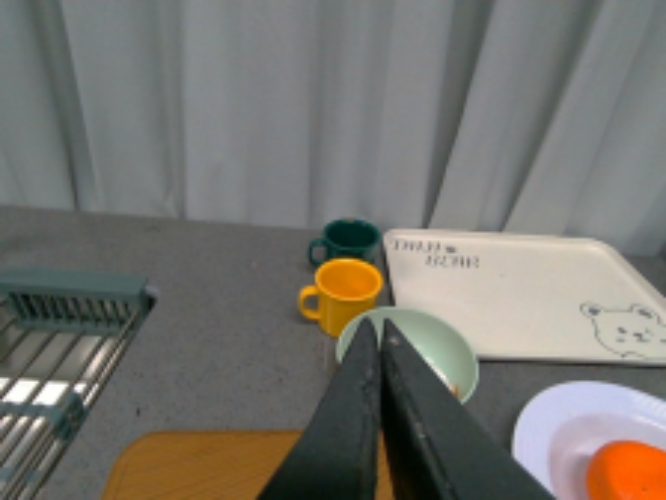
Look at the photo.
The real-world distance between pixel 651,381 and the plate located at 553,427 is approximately 181 mm.
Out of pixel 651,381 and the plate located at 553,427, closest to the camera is the plate located at 553,427.
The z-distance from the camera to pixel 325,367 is 450 mm.
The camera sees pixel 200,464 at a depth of 340 mm.
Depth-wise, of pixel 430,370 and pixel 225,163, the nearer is pixel 430,370.
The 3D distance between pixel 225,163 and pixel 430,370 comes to 615 mm.
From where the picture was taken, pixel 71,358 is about 519 mm away.
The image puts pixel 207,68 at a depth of 564 mm.
